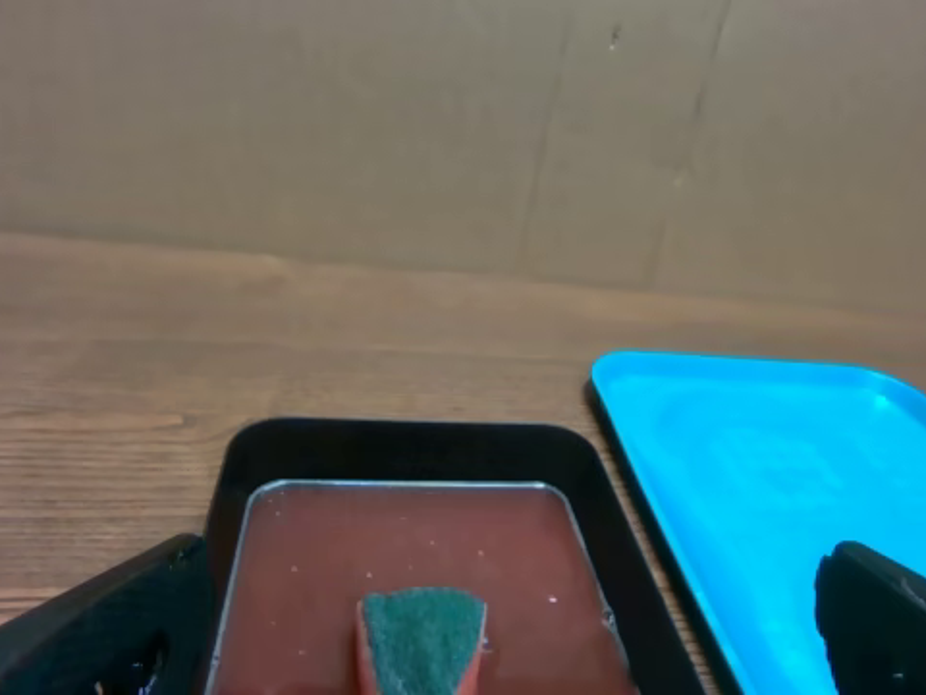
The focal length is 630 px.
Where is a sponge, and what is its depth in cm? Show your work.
Position in the image: (419, 624)
Opposite edges: (357, 641), (481, 641)
Apparent span = 481 − 357 = 124 px
Real span ≈ 4.8 cm
Distance from the camera = focal length × real span / apparent span = 630 × 4.8 / 124 = 24.4 cm
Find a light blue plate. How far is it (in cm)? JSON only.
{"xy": [795, 456], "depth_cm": 44.3}
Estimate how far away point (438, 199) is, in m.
0.583
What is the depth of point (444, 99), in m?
0.542
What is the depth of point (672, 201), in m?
0.630
